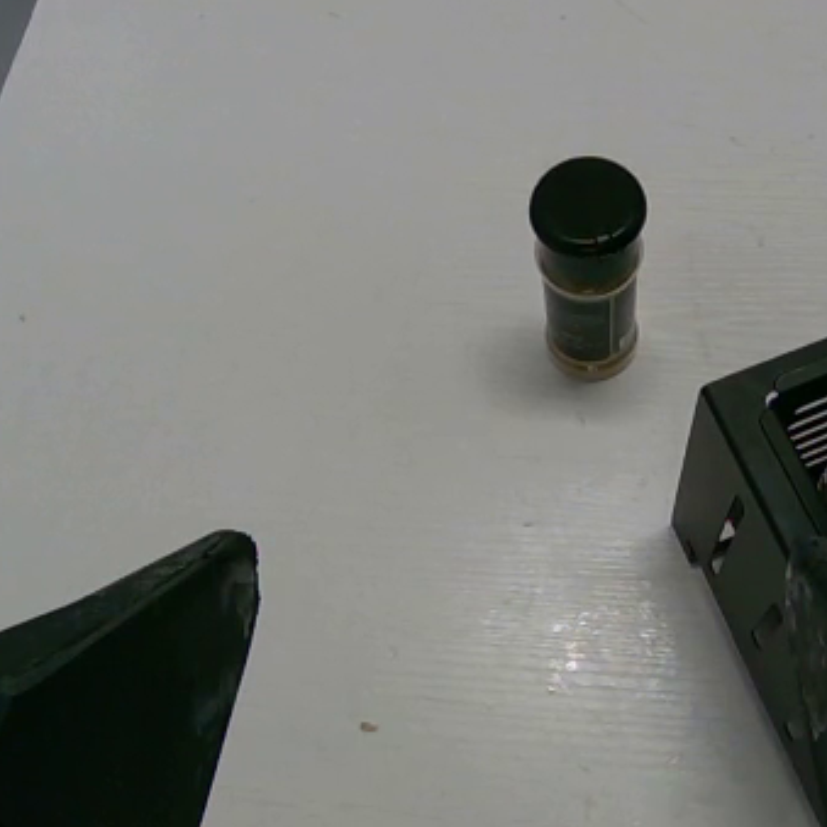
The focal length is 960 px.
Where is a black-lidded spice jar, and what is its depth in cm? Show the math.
Position in the image: (586, 201)
Edges: (540, 268), (637, 268)
Apparent size = 637 − 540 = 97 px
True size ≈ 3.6 cm
Distance from the camera = focal length × true size ÷ apparent size = 960 × 3.6 ÷ 97 = 35.6 cm
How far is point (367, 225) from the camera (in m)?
0.46
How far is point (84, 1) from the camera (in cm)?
52.4
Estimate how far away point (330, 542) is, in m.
0.40
